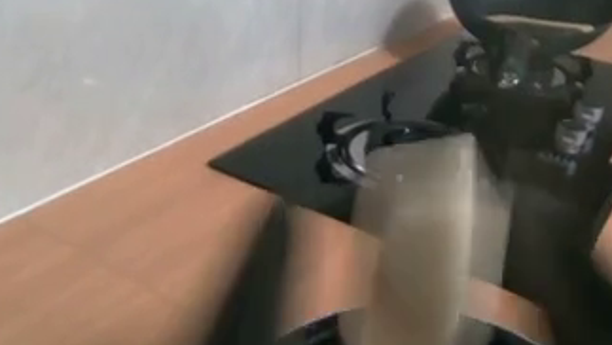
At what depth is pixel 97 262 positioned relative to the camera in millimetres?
552

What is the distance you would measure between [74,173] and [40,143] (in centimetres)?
5.4

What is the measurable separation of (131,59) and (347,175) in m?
0.262

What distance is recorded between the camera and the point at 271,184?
0.666 metres

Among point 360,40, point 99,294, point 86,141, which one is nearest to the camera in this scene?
point 99,294

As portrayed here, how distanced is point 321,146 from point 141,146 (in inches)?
8.29

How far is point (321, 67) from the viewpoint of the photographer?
0.993m

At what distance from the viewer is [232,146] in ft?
2.512

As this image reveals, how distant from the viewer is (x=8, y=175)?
0.608 meters

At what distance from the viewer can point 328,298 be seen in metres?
0.504

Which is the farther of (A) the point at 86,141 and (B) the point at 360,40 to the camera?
(B) the point at 360,40

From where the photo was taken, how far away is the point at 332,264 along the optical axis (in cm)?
56.0

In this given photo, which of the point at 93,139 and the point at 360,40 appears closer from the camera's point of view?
the point at 93,139

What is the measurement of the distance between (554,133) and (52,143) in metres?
0.587

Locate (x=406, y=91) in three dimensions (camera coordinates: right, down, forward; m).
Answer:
(0.150, -0.118, 0.909)

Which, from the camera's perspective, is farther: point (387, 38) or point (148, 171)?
point (387, 38)

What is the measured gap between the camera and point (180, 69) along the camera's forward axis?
0.751 m

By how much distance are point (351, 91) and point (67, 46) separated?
0.429 metres

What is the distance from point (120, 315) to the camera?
1.612 ft

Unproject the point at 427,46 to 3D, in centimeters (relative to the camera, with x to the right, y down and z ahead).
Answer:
(21.5, -22.0, 108.4)

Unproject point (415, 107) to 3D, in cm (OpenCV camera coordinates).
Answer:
(15.6, -9.1, 86.3)

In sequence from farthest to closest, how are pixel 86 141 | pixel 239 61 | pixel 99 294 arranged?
1. pixel 239 61
2. pixel 86 141
3. pixel 99 294

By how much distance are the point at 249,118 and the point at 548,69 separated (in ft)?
1.338
